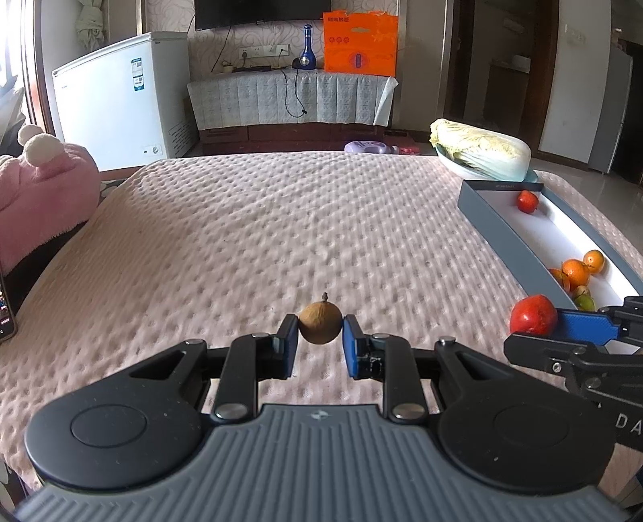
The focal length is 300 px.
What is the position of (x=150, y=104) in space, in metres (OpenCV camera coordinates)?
(-0.964, -0.833, 1.349)

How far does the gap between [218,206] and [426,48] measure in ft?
6.744

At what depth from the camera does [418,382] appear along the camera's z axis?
7.2cm

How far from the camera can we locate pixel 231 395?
2.55 inches

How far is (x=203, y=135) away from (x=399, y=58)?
1426 mm

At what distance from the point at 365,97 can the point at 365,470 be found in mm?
1799

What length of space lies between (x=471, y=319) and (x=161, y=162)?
1.910 feet

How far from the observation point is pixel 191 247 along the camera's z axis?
315 millimetres

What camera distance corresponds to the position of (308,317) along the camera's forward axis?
151mm

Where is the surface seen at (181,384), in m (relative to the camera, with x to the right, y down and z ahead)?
(-0.037, 0.036, 0.069)

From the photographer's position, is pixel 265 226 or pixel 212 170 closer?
pixel 265 226

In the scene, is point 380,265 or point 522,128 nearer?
point 380,265

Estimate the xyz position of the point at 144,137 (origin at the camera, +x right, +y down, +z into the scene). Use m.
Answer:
(-1.047, -0.682, 1.469)

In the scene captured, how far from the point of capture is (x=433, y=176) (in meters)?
0.467

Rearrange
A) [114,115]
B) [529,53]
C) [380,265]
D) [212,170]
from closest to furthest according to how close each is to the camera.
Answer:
[380,265] → [212,170] → [114,115] → [529,53]

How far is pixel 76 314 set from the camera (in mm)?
223

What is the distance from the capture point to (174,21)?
1496mm

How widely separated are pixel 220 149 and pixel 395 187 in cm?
166.3

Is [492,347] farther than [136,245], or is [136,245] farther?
[136,245]

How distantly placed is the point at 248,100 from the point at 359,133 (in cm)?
70.3

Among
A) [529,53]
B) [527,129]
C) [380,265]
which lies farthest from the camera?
[529,53]

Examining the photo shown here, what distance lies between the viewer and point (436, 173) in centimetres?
47.7

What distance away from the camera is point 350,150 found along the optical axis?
64.81 inches
